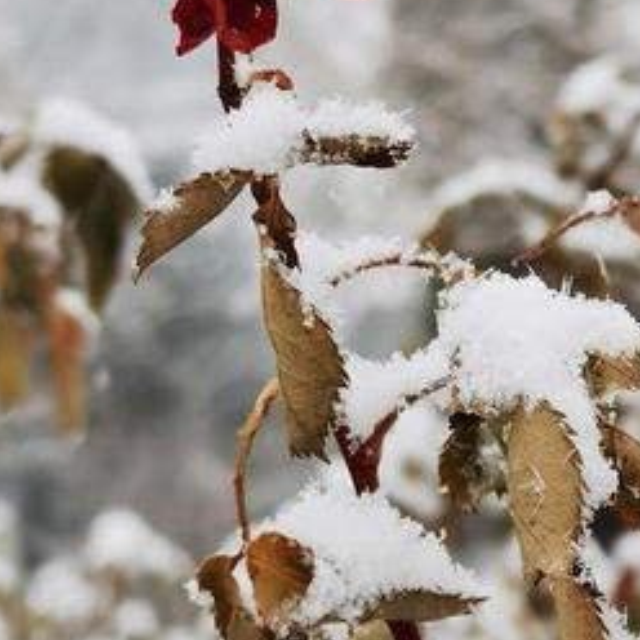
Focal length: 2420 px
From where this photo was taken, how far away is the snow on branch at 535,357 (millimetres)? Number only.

531

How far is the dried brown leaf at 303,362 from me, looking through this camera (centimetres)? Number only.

53.3

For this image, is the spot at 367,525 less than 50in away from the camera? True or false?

true

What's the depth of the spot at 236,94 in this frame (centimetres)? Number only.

55.5

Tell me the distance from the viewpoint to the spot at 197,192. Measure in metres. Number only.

0.545

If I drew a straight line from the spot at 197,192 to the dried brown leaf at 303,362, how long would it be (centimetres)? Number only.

4.6

